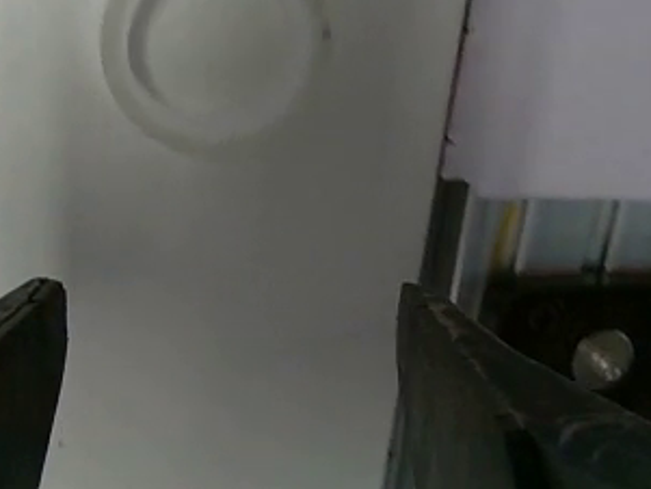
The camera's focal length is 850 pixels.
- farther from camera: point (55, 388) or point (323, 133)?
(A) point (323, 133)
(B) point (55, 388)
- (A) point (323, 133)
- Please determine how far apart point (323, 133) and point (167, 161) are.
(A) 4 centimeters
(B) 8 centimeters
- (A) 4 centimeters
- what is distance of point (641, 1) to the camera
(A) 49 centimeters
(B) 11 centimeters
(C) 23 centimeters
(D) 105 centimeters
- (C) 23 centimeters
- Please tell me the depth of point (440, 433) as seen from the camera.
(A) 7 centimeters
(B) 2 centimeters
(C) 11 centimeters
(D) 4 centimeters
- (C) 11 centimeters
- Where along the depth axis is point (11, 351), counting from the camera?
(A) 6 centimeters
(B) 12 centimeters
(C) 37 centimeters
(D) 21 centimeters
- (B) 12 centimeters
